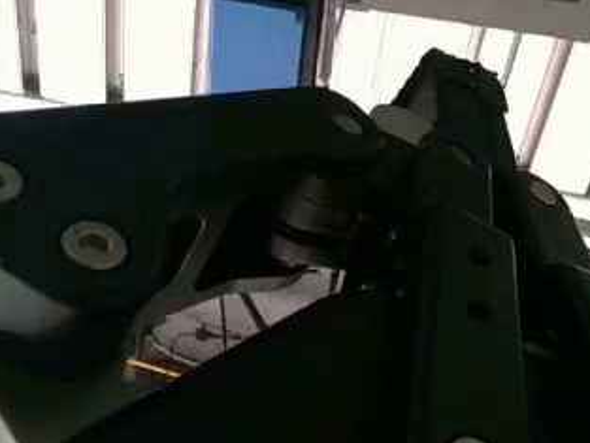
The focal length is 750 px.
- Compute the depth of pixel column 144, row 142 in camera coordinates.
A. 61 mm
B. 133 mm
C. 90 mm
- C. 90 mm
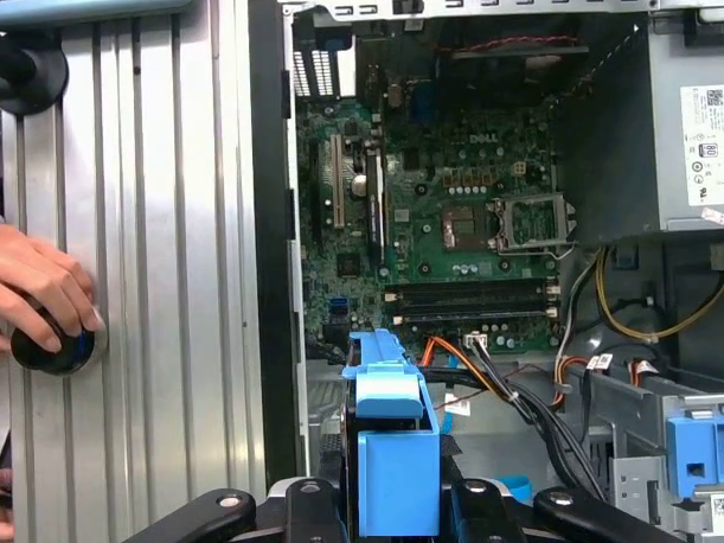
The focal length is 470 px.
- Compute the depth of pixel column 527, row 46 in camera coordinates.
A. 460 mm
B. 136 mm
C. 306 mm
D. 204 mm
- C. 306 mm
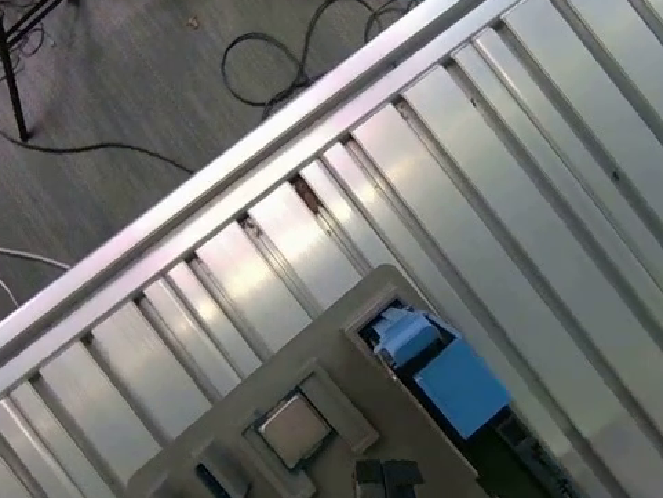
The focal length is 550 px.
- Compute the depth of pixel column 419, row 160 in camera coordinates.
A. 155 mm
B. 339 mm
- B. 339 mm
